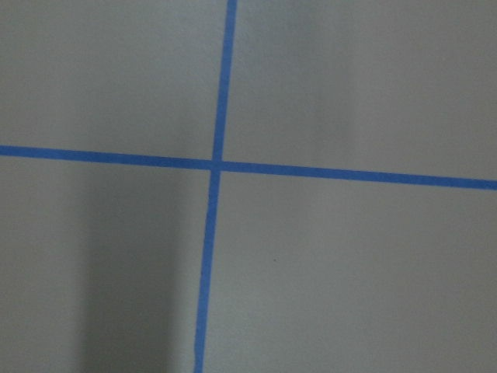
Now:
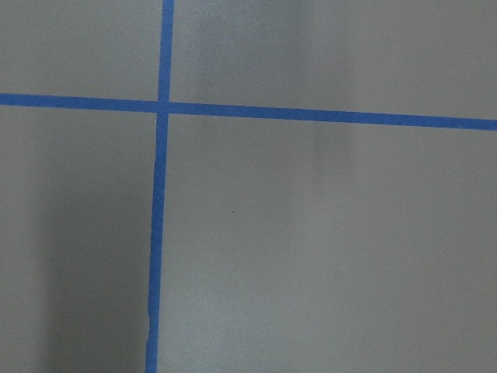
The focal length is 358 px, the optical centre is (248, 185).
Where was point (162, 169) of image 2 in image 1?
[213, 220]
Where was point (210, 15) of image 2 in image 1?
[260, 84]
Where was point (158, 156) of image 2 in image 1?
[210, 209]
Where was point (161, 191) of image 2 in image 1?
[211, 240]
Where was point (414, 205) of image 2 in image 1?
[439, 260]
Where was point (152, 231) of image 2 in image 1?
[202, 275]
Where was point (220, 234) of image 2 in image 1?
[262, 280]
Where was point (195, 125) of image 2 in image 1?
[243, 182]
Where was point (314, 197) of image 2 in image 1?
[348, 250]
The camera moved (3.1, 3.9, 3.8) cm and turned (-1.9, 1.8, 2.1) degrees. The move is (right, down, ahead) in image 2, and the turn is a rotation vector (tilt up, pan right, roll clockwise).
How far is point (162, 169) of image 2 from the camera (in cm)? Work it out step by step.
Same point in image 1: (213, 220)
Lens distortion: small
With the camera's turn undone = (213, 220) rotated by (1.9, -1.8, -2.1) degrees = (203, 210)
Shift in x = 203 - 162 = 41 px
Pixels from centre = 203 - 248 = -45 px
Depth = (focal length × move right - pixels from centre × move ahead) / shift = (358 × 3.1 - (-45) × 3.8) / 41 = (1109.8 - (-171)) / 41 = 1280.8 / 41 = 31.2 cm
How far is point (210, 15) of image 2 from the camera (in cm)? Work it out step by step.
Same point in image 1: (260, 84)
Lens distortion: small
With the camera's turn undone = (260, 84) rotated by (1.9, -1.8, -2.1) degrees = (245, 71)
Shift in y = 71 - 15 = 56 px
Pixels from centre = 71 - 185 = -114 px
Depth = (focal length × move down - pixels from centre × move ahead) / shift = (358 × 3.9 - (-114) × 3.8) / 56 = (1396.2 - (-433.2)) / 56 = 1829.4 / 56 = 32.7 cm
